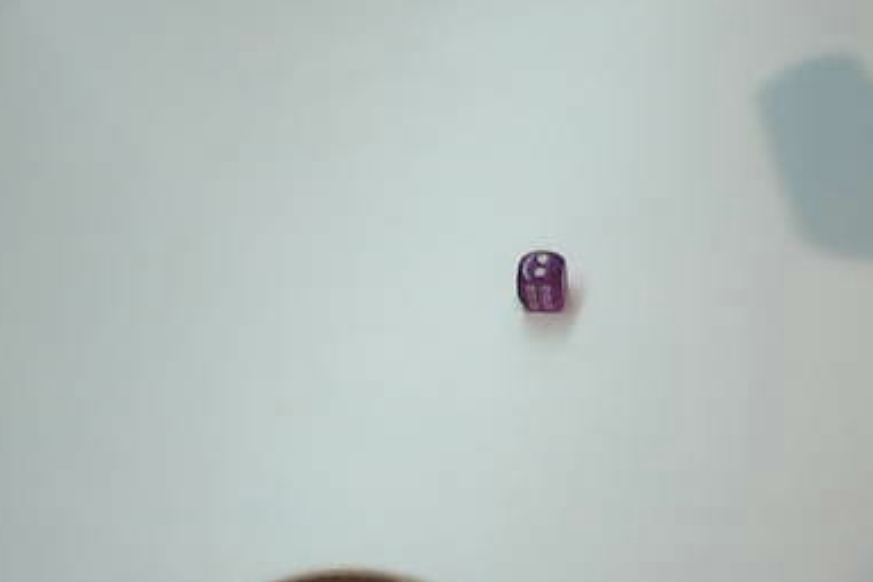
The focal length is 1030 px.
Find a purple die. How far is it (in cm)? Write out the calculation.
Location: (544, 269)
Edge pixels: (541, 251), (541, 310)
Size in pixels = 310 - 251 = 59 px
Actual size ≈ 1.5 cm
Distance from the camera = focal length · actual size / size in pixels = 1030 · 1.5 / 59 = 26.2 cm
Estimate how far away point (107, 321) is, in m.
0.30
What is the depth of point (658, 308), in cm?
26.7
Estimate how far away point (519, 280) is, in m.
0.27
